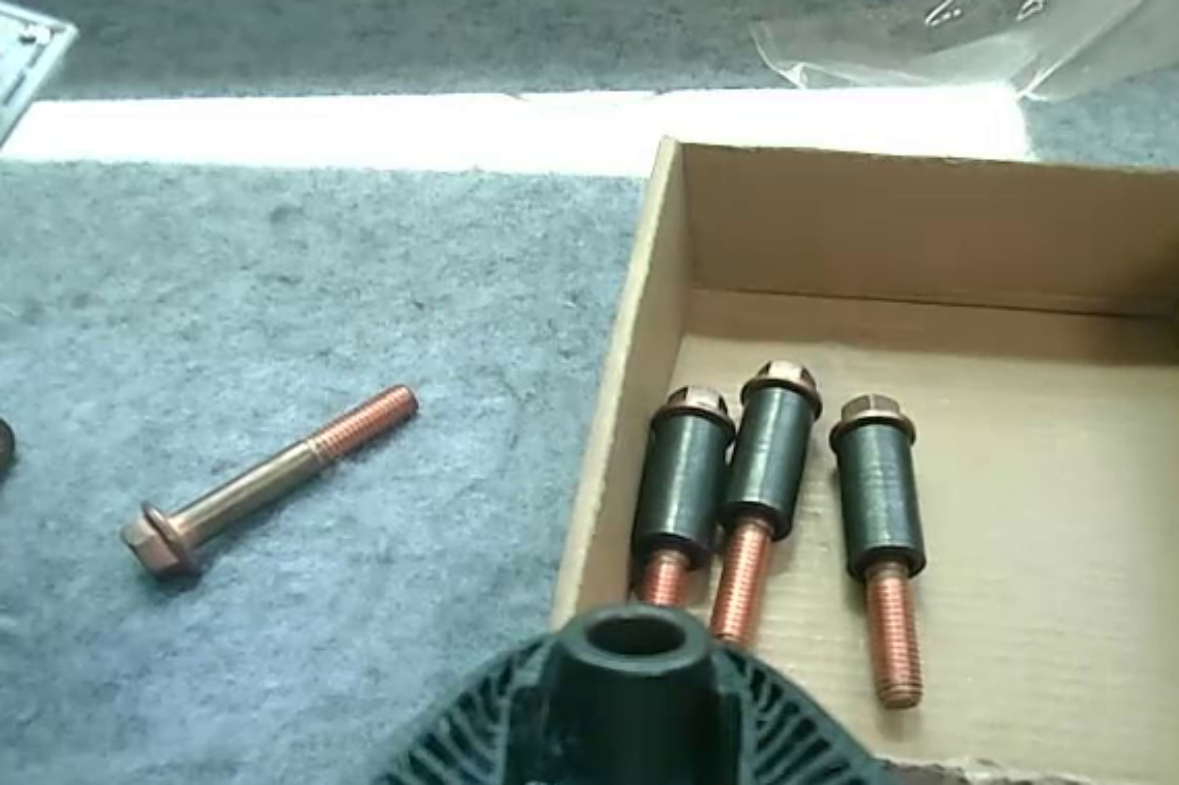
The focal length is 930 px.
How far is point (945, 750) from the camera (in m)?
0.20
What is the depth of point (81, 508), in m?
0.23
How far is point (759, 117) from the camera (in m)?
0.33
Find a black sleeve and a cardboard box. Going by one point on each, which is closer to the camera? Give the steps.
Black sleeve: at (624, 765), depth ≈ 11.5 cm
Cardboard box: at (616, 382), depth ≈ 18.9 cm
Compare the depths: 11.5 < 18.9
Closer: black sleeve
